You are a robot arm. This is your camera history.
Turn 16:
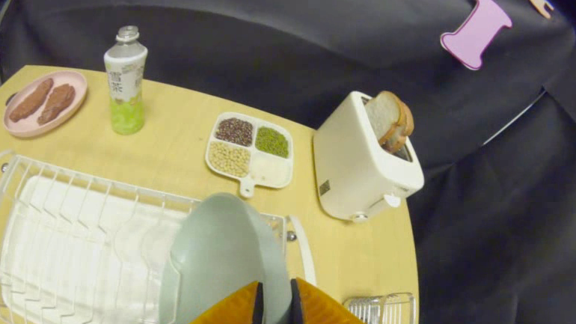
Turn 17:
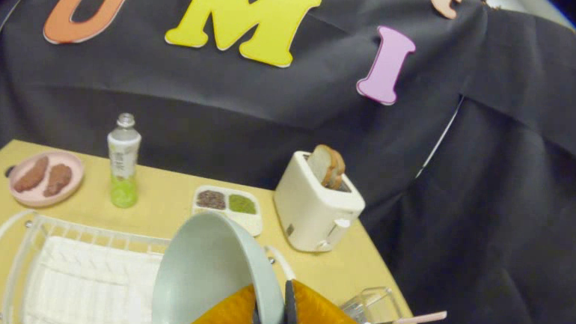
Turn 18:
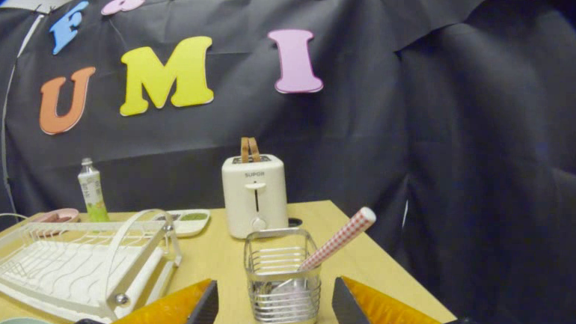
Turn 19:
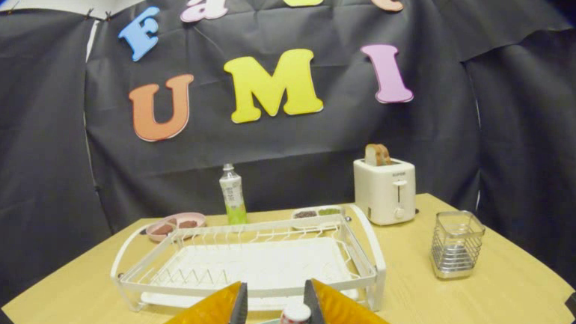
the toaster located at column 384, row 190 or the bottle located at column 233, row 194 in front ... the toaster
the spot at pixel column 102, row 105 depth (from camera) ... 82.8 centimetres
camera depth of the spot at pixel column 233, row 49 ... 88.2 centimetres
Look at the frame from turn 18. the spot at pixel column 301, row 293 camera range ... 19.0 centimetres
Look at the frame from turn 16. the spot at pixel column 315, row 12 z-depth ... 42.6 centimetres
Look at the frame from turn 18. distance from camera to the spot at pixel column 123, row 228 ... 20.8 centimetres
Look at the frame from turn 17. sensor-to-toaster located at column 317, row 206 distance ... 46.8 centimetres
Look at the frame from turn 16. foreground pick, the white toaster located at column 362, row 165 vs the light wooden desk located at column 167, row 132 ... the white toaster
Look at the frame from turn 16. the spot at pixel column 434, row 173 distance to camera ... 85.4 centimetres
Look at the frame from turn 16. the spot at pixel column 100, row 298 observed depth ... 17.8 centimetres
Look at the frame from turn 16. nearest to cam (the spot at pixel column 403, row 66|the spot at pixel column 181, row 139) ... the spot at pixel column 181, row 139
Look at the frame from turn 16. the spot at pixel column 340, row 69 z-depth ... 55.0 centimetres
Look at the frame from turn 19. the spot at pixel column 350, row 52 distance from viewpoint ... 88.2 centimetres
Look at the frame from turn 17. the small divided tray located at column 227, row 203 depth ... 57.1 centimetres
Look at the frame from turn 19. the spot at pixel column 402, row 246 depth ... 45.4 centimetres
